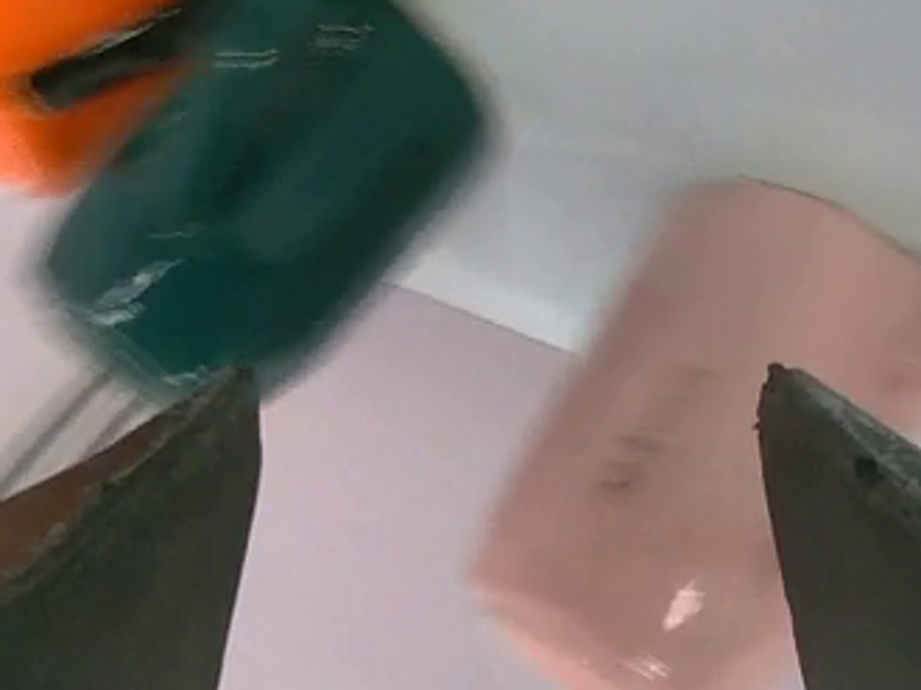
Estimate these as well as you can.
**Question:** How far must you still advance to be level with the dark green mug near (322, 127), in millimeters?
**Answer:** 110 mm

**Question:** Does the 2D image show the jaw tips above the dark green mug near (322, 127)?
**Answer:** no

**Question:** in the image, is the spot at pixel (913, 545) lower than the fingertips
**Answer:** yes

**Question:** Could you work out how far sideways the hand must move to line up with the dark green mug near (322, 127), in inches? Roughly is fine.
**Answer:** 2 in to the left

